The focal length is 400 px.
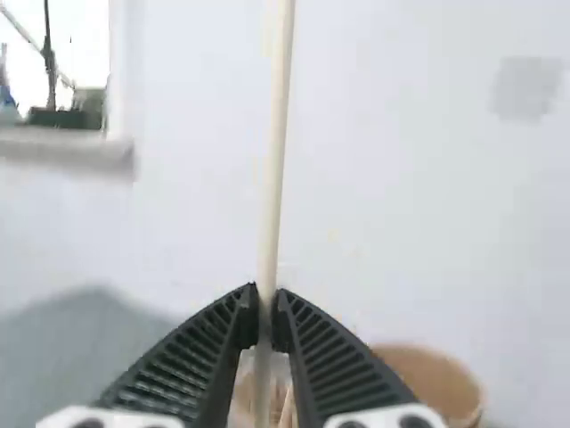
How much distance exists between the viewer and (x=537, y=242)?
16.38 inches

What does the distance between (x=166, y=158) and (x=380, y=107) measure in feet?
1.101

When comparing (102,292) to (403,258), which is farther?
(102,292)

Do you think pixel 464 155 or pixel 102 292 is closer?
pixel 464 155

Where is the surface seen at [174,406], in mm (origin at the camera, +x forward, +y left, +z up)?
(77, 23, -36)

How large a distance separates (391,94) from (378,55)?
1.79 inches

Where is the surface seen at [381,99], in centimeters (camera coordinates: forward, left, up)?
(45.7, -10.0, 13.1)

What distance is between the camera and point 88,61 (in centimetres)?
68.0

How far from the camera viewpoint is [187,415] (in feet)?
0.246

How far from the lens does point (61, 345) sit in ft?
1.756

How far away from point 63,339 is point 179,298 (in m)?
0.170

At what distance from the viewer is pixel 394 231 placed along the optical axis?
1.573 ft

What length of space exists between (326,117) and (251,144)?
0.373 feet

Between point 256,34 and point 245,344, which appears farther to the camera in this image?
point 256,34

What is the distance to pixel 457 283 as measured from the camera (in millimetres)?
459

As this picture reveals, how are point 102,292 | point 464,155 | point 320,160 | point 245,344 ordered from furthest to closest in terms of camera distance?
point 102,292, point 320,160, point 464,155, point 245,344

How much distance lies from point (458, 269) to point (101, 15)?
25.89 inches

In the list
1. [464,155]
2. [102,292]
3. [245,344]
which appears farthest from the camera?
[102,292]

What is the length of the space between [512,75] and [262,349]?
396mm

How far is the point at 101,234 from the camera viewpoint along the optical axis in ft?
2.345

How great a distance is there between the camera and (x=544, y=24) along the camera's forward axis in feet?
1.234

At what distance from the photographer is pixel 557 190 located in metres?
0.399

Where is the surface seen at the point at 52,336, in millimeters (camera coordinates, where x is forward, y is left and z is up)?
(554, 332, -168)
